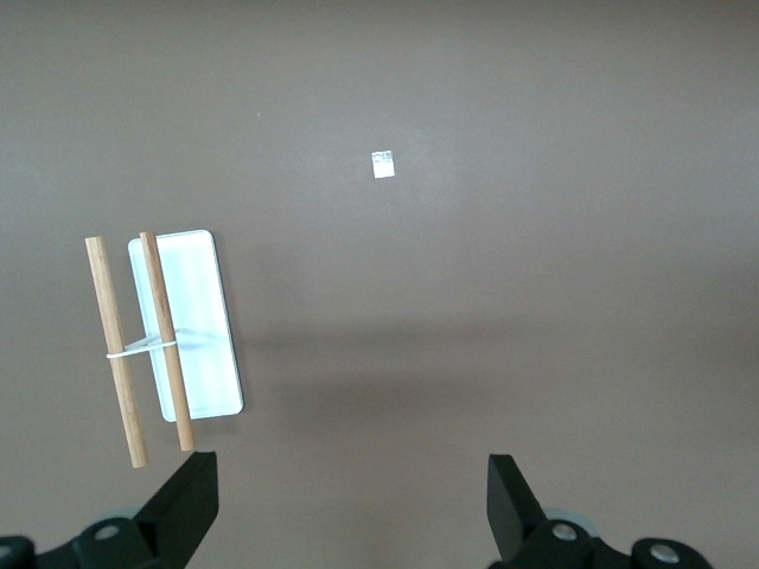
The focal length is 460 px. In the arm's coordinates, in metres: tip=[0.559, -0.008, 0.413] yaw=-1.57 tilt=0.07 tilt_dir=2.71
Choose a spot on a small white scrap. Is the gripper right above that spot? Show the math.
Small white scrap: at (381, 159)
Spot straight below the gripper: (385, 288)
Offset right in the picture ≈ -0.002 m
Offset up in the picture ≈ 0.158 m
Picture right, in the arm's axes = (cos(yaw), sin(yaw)) = (cos(-1.57), sin(-1.57)) = (0.001, -1.000)
Picture up, in the arm's axes = (-sin(yaw), cos(yaw)) = (1.000, 0.001)
Move = offset right * picture right + offset up * picture up = -0.002 * (0.001, -1.000) + 0.158 * (1.000, 0.001) = (0.158, 0.002) m
Target = tip + move = (0.559, -0.008) + (0.158, 0.002) = (0.717, -0.006) m
Length of the move = sqrt(0.158^2 + 0.002^2) = 0.158 m
Lined up (within 0.02 m)? 0.158 >= 0.02, so no
